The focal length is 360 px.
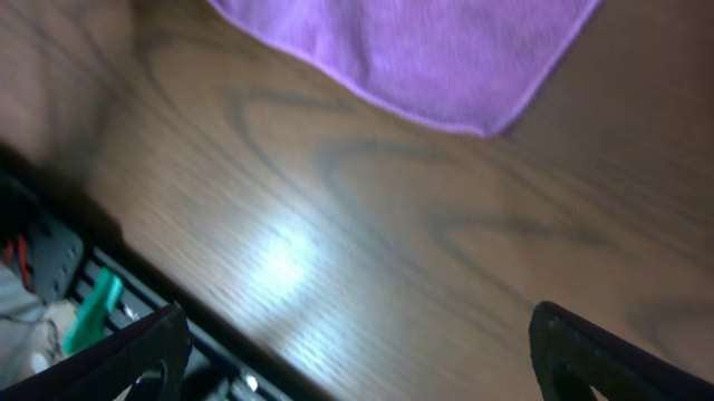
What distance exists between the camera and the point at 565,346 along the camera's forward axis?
8.0 cm

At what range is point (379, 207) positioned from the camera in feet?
0.871

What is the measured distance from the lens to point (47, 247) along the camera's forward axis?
0.317 metres

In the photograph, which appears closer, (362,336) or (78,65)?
(362,336)

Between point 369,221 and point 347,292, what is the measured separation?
56mm

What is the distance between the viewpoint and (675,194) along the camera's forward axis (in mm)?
217

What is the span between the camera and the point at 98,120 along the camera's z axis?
1.106ft

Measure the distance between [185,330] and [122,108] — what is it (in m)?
0.311

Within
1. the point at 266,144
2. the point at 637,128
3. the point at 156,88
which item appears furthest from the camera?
the point at 156,88

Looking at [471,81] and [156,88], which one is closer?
[471,81]

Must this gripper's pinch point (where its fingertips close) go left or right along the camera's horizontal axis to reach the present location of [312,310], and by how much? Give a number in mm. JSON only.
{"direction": "left", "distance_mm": 31}

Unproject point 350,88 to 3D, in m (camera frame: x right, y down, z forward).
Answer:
(-0.002, -0.082, 0.269)

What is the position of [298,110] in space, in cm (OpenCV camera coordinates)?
(-4.3, -6.9, 28.3)

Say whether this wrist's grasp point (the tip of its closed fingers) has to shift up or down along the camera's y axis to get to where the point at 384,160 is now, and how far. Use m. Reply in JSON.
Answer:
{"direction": "up", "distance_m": 0.063}

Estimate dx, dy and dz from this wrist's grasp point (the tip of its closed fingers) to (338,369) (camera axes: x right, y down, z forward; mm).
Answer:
(-11, 94, 178)

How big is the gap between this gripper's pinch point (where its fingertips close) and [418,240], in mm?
170

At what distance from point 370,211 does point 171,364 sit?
0.192 m

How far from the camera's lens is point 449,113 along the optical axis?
9.91 inches

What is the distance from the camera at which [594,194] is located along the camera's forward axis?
22.9cm

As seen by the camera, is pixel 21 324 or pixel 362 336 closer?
pixel 362 336

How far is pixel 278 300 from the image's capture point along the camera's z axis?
286 mm

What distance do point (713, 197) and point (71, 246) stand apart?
469 millimetres

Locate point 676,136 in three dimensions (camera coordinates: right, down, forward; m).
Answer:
(0.196, -0.038, 0.218)

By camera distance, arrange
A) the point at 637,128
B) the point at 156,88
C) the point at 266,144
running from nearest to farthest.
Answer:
the point at 637,128, the point at 266,144, the point at 156,88

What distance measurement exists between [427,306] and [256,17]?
0.262 metres

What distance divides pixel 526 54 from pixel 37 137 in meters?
0.448

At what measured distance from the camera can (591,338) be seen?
7.2 cm
